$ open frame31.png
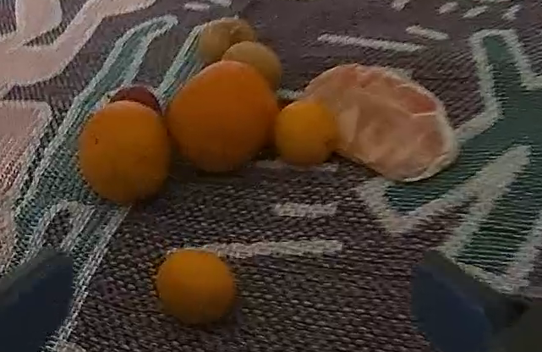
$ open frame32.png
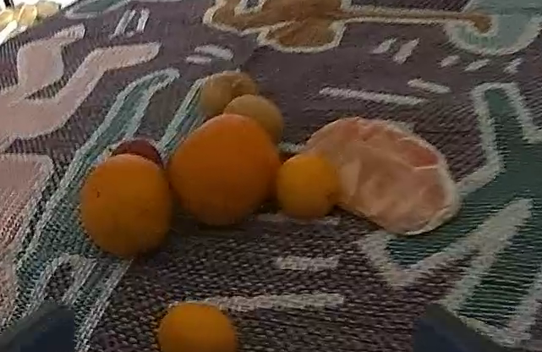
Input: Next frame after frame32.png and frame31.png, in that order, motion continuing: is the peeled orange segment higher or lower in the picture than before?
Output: Higher.
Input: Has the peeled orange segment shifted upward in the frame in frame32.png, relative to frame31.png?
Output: No.
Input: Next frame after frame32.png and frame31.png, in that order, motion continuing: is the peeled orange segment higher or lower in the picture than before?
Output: Higher.
